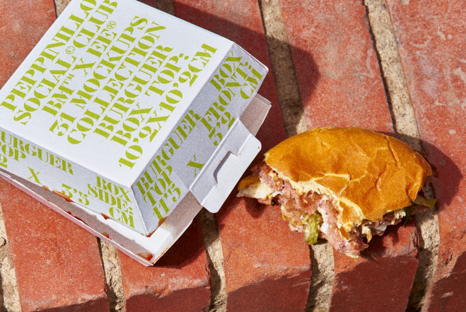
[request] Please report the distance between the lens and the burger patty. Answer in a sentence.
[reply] Measured from the camera, the burger patty is 17.5 inches away.
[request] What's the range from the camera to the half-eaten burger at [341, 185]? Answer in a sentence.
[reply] The half-eaten burger at [341, 185] has a depth from the camera of 17.0 inches.
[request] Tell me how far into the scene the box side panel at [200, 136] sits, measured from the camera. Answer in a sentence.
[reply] Along the camera's viewing axis, the box side panel at [200, 136] is 17.1 inches out.
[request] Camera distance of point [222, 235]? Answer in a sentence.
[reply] Relative to the camera, point [222, 235] sits at a depth of 18.3 inches.
